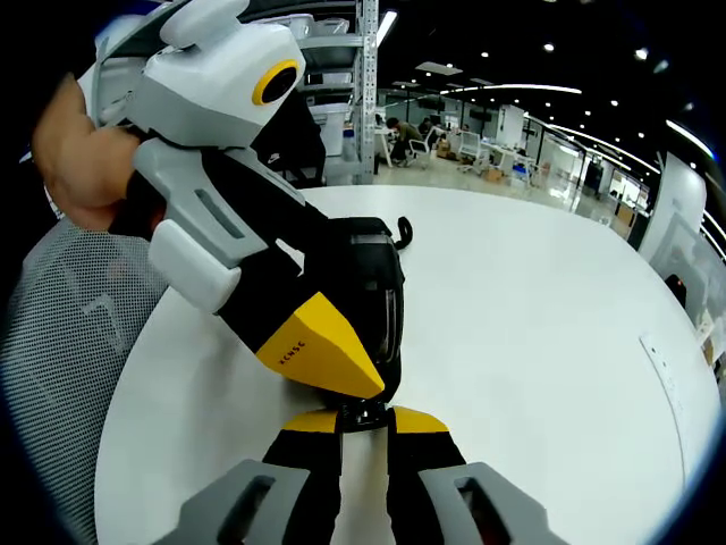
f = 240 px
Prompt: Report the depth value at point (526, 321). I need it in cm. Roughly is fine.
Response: 18 centimetres

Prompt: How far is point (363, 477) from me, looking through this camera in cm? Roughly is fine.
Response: 10 centimetres

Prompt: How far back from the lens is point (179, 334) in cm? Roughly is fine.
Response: 16 centimetres

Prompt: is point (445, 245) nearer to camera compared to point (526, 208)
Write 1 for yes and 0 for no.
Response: 1

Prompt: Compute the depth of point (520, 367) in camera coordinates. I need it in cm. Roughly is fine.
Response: 15 centimetres

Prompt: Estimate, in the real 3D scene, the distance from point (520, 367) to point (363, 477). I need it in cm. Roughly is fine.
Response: 13 centimetres

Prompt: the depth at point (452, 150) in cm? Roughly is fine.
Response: 377 centimetres

